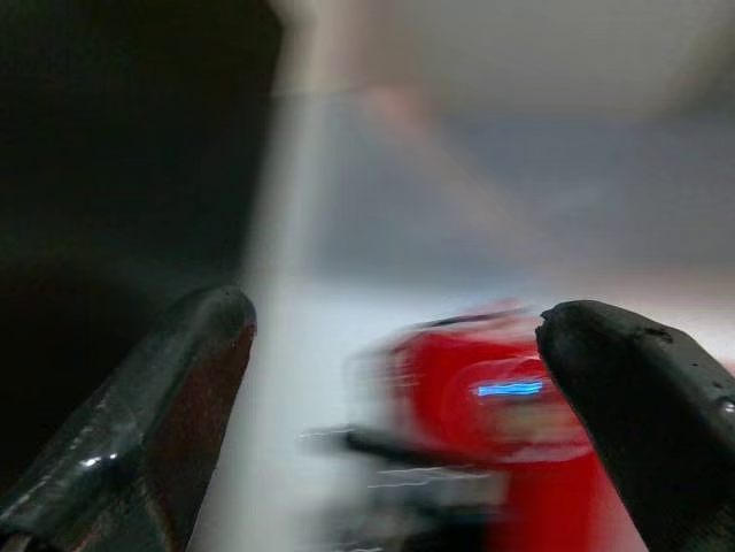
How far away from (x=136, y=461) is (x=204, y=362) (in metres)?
0.019

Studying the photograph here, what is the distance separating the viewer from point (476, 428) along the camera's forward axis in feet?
1.118

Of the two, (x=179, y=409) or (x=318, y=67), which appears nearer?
(x=179, y=409)

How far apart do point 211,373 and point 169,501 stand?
1.9 cm

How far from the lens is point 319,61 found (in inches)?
28.63

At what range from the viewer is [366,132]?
710mm

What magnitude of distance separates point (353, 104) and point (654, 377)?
2.327 ft

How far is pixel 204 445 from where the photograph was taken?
0.074 meters

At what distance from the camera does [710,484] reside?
59 mm

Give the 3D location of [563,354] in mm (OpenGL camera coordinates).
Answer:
(40, -17, -93)

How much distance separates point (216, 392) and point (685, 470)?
0.232 ft

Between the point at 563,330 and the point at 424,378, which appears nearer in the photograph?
the point at 563,330

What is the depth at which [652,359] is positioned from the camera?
69 mm

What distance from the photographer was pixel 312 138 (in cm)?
73.1

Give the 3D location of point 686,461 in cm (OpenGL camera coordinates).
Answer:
(4.4, -2.6, -6.3)

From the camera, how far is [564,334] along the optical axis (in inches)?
3.64

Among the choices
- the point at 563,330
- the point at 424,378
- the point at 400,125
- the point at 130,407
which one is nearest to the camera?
the point at 130,407

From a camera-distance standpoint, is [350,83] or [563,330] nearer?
[563,330]

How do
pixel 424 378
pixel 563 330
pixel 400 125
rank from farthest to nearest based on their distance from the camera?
pixel 400 125 > pixel 424 378 > pixel 563 330

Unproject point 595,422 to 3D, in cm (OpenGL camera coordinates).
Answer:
(4.2, -2.8, -8.4)

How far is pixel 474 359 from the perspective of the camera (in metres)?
0.349
